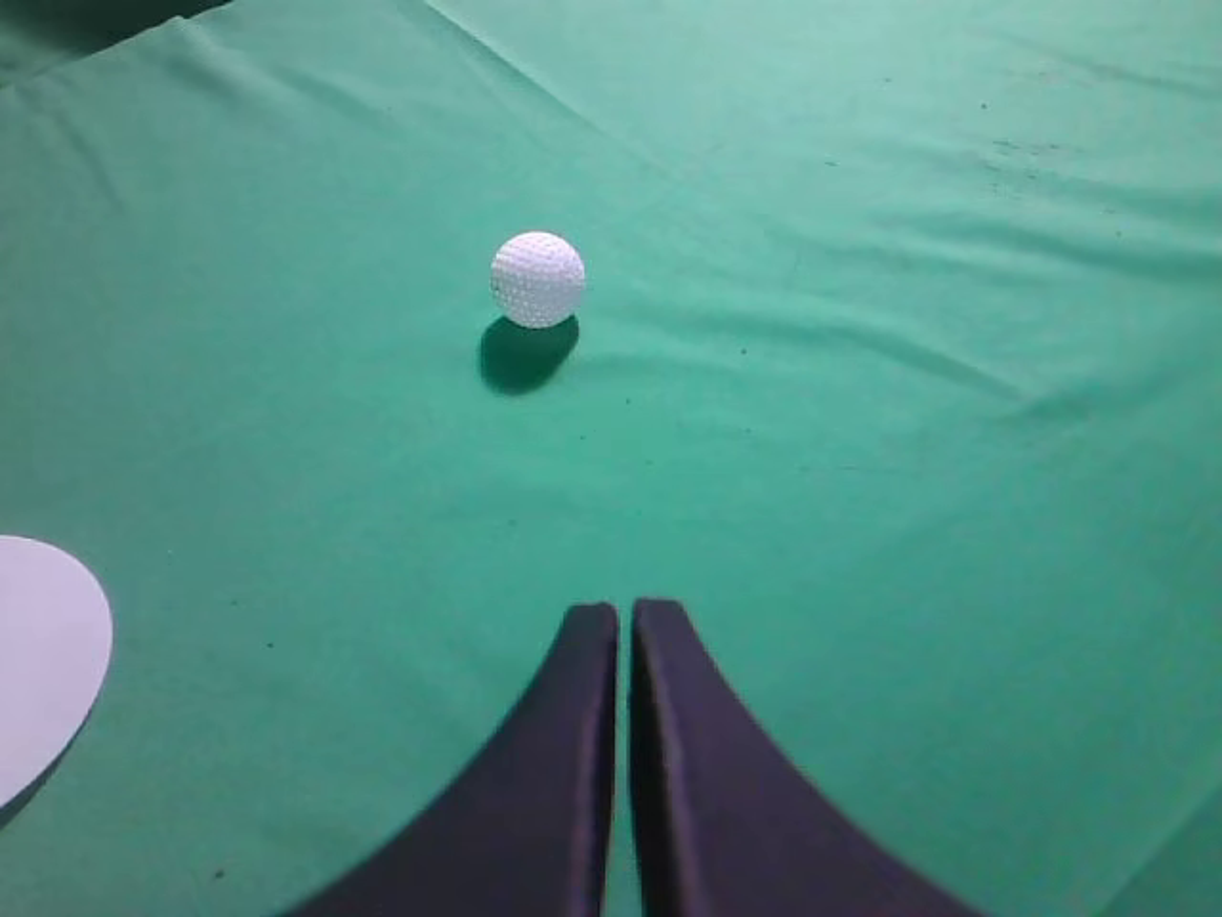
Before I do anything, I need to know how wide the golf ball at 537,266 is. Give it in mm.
37 millimetres
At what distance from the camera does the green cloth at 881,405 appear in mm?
357 millimetres
